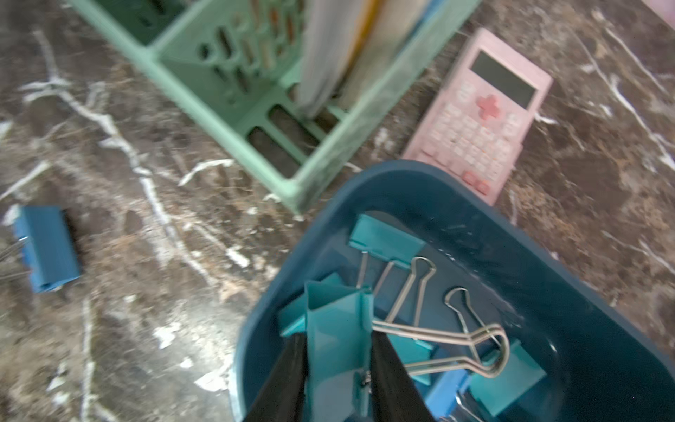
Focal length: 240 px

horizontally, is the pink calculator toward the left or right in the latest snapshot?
right
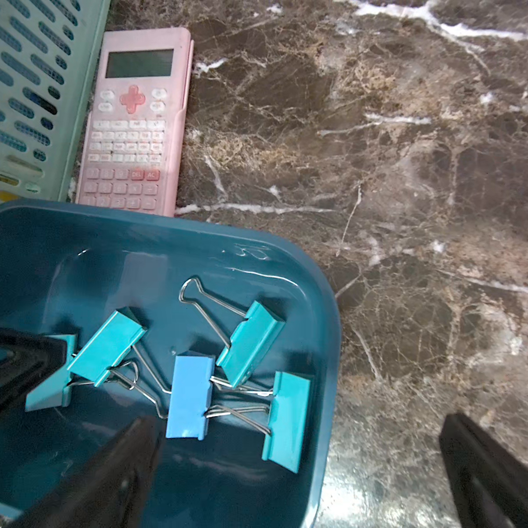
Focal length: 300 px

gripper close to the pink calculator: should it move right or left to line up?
left
